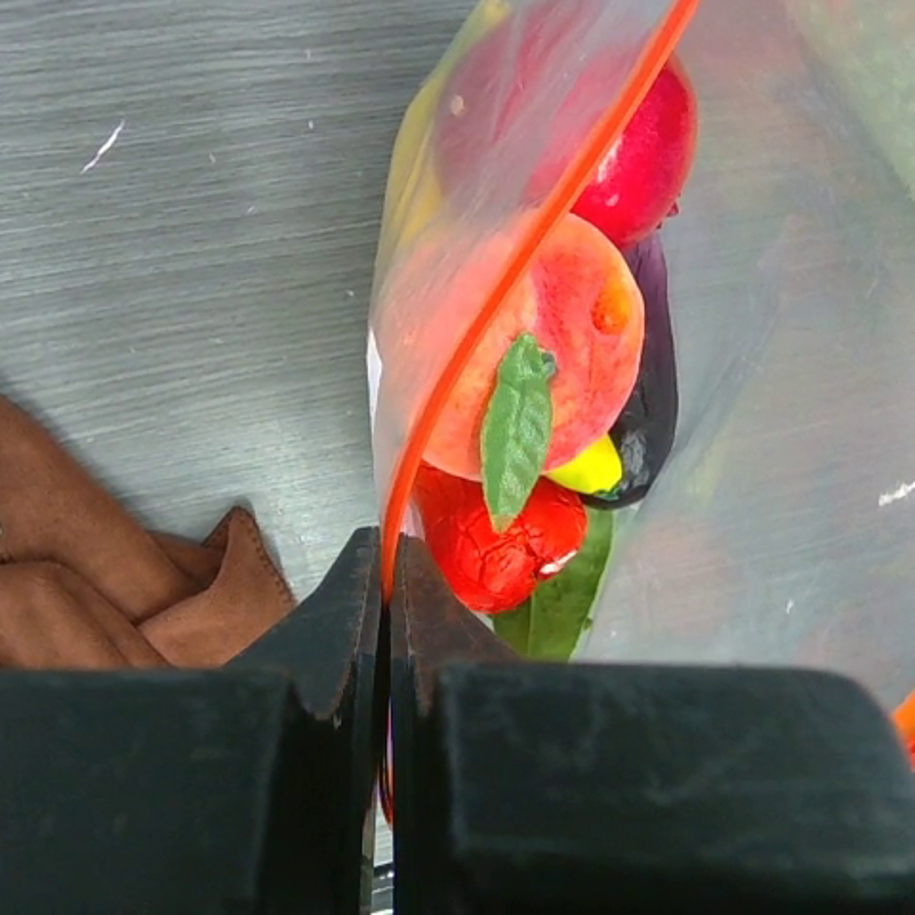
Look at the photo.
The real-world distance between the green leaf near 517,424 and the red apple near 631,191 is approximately 9 centimeters.
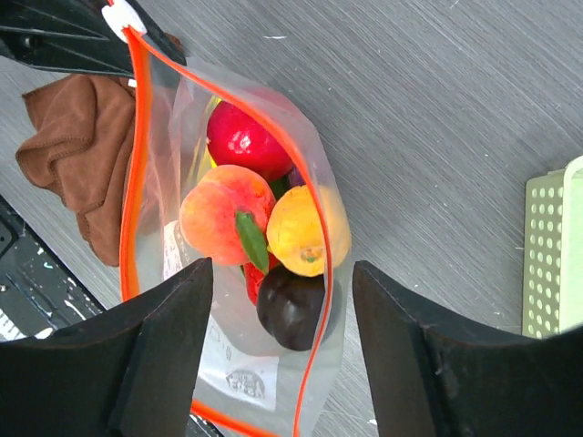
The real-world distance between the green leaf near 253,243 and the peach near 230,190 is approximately 4 centimeters.
